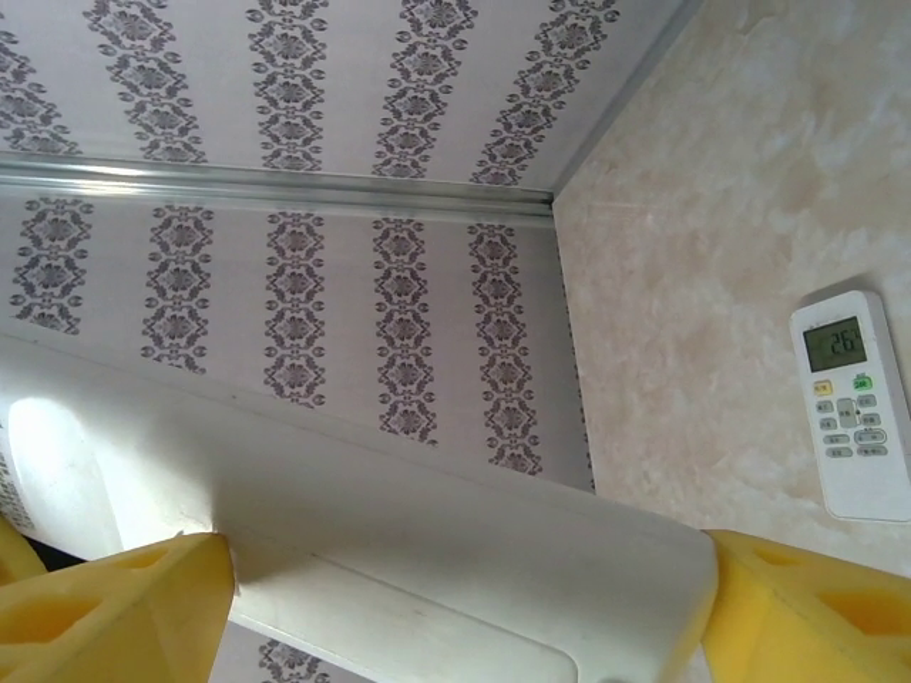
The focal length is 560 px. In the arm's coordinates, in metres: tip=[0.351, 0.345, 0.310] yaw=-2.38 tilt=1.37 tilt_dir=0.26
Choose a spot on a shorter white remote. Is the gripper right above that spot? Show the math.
Shorter white remote: pixel (843, 345)
Going straight down, the gripper lands at: (459, 558)
Gap right in the image ~ -0.174 m (measured parallel to the ground, though from here the point appears right of the landing spot)
Gap up in the image ~ 0.045 m
Image right, in the arm's axes = (cos(yaw), sin(yaw)) = (cos(-2.38), sin(-2.38)) = (-0.724, -0.690)
Image up, in the arm's axes = (-sin(yaw), cos(yaw)) = (0.690, -0.724)
Move = gap right * image right + gap up * image up = -0.174 * (-0.724, -0.690) + 0.045 * (0.690, -0.724) = (0.157, 0.087) m
Goal = tip + move = (0.351, 0.345) + (0.157, 0.087) = (0.508, 0.432) m
Distance to move = sqrt(0.157**2 + 0.087**2) = 0.179 m
Lined up (within 0.02 m)? 0.179 >= 0.02, so no
